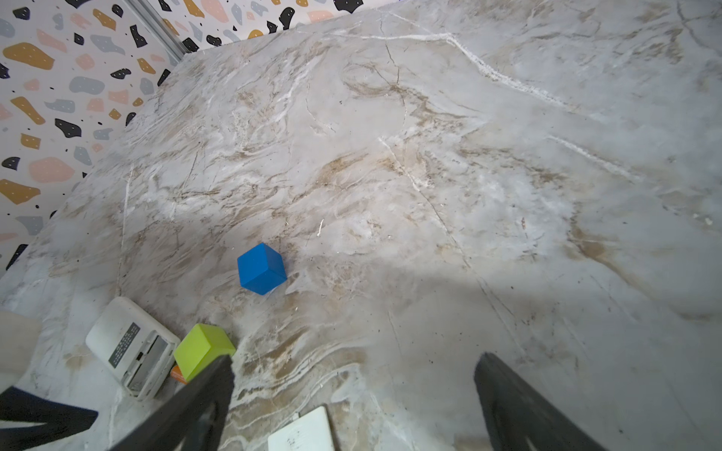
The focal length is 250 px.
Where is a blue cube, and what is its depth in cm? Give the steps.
Position in the image: (260, 269)
Edge pixels: (248, 251), (273, 289)
Size in the image = sqrt((273 - 248)^2 + (289 - 251)^2) = 45 px
Real size ≈ 4.1 cm
Distance = focal length * real size / size in the image = 250 * 4.1 / 45 = 22.8 cm
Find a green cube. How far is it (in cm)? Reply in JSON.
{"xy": [203, 348], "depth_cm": 20.8}
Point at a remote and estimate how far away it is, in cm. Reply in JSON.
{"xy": [125, 343], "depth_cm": 25.6}
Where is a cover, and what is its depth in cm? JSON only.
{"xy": [303, 433], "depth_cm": 17.7}
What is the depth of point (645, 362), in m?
0.140
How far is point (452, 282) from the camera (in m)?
0.193
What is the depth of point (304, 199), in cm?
28.6
